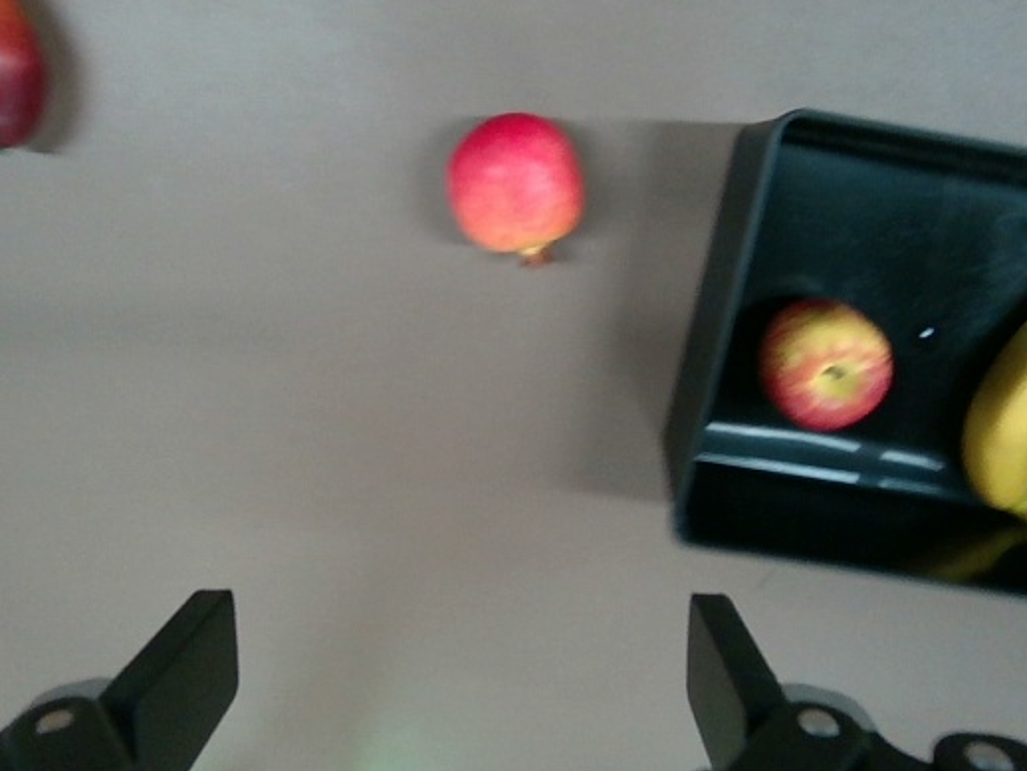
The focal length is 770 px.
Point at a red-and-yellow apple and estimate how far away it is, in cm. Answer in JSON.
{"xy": [823, 353], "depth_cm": 43.2}
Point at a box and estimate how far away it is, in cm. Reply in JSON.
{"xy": [942, 234], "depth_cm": 47.6}
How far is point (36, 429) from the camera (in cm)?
53.8
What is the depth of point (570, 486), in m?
0.538
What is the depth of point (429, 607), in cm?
57.1
